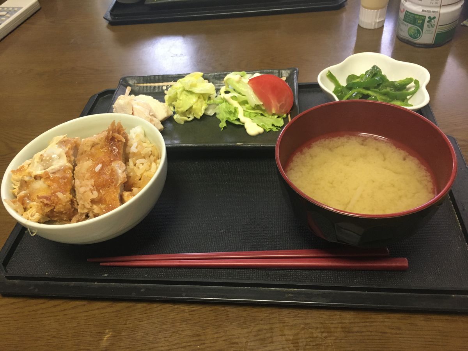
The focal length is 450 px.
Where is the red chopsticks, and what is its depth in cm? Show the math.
Location: (268, 259)
Endpoints: (88, 259), (406, 259)
Size in pixels = 406 − 88 = 318 px
True size ≈ 22.2 cm
Distance from the camera = focal length × true size ÷ size in pixels = 450 × 22.2 ÷ 318 = 31.4 cm
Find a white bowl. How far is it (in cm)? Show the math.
Location: (387, 69)
Endpoints: (321, 71), (429, 79)
Size in pixels = √((429 − 321)² + (79 − 71)²) = 108 px
True size ≈ 10.7 cm
Distance from the camera = focal length × true size ÷ size in pixels = 450 × 10.7 ÷ 108 = 44.6 cm
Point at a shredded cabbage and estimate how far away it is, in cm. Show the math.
Location: (190, 97)
Endpoints: (173, 116), (208, 81)
Size in pixels = √((208 − 173)² + (116 − 81)²) = 49 px
True size ≈ 4.8 cm
Distance from the camera = focal length × true size ÷ size in pixels = 450 × 4.8 ÷ 49 = 44.1 cm
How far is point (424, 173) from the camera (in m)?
0.31
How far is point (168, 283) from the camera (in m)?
0.31
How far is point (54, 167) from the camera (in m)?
0.33
